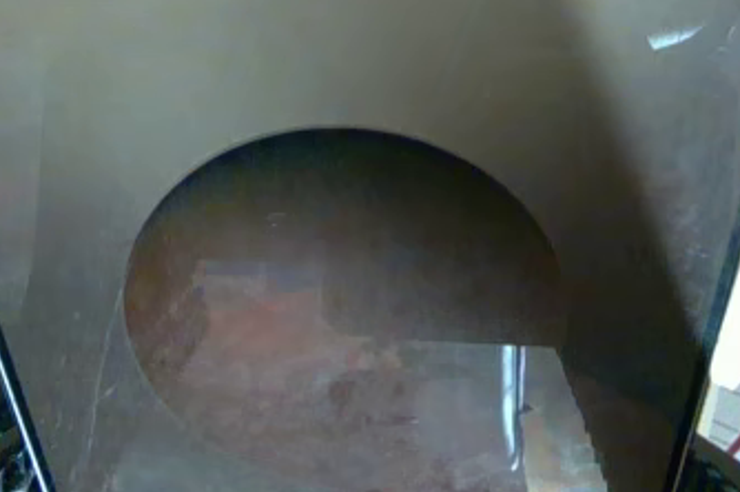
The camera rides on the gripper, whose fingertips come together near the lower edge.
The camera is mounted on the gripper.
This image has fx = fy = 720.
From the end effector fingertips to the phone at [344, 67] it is 5.7 centimeters.
